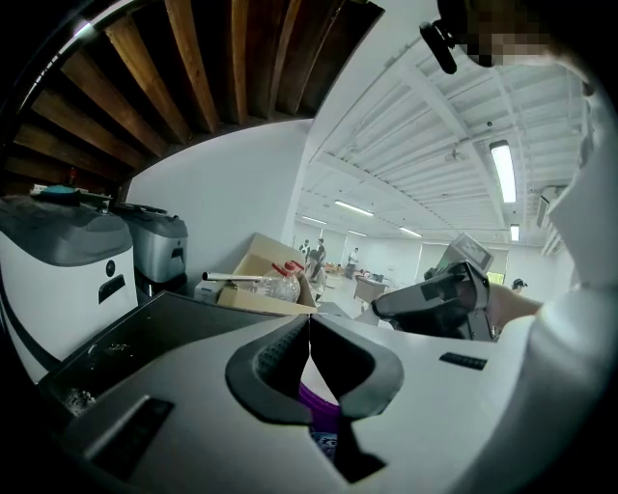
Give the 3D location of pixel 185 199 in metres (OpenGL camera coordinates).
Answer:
(-1.130, 0.418, -1.094)

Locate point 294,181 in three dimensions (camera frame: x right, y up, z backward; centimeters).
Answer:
(-13.5, 65.7, -146.4)

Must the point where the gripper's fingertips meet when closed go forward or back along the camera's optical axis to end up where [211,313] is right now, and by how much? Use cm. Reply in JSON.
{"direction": "forward", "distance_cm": 28.8}

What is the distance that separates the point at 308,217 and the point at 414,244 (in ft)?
13.474

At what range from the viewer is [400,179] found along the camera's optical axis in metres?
2.283

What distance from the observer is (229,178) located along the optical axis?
1.209 m

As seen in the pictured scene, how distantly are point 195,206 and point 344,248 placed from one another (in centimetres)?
483.3

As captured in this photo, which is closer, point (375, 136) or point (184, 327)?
point (184, 327)

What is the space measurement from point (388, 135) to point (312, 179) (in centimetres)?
201.0

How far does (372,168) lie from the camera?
2225mm

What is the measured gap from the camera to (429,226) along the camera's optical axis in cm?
379.7

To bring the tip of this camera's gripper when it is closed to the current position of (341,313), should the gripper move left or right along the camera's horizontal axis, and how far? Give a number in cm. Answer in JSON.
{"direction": "right", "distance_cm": 31.3}

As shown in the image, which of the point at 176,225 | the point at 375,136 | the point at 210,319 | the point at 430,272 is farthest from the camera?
the point at 375,136

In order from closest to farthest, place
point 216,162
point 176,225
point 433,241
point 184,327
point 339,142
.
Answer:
point 184,327 → point 176,225 → point 216,162 → point 339,142 → point 433,241

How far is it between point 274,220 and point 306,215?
3939 mm

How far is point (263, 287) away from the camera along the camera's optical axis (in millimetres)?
833

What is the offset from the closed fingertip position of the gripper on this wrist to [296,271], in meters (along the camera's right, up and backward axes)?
(-0.072, -0.107, -0.733)

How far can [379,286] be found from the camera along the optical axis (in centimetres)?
383.7

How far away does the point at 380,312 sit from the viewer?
151 millimetres

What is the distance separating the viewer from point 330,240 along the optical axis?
208.79 inches

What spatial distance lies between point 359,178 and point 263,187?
1.774 meters

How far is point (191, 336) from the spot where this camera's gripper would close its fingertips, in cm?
37.7

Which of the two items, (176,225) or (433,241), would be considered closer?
(176,225)

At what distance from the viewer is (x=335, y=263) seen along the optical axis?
5232 mm

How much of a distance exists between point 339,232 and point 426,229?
9.763 ft

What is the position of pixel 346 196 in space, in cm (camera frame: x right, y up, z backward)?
(100.0, 125.4, -365.0)

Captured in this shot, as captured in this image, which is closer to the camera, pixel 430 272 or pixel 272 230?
pixel 430 272
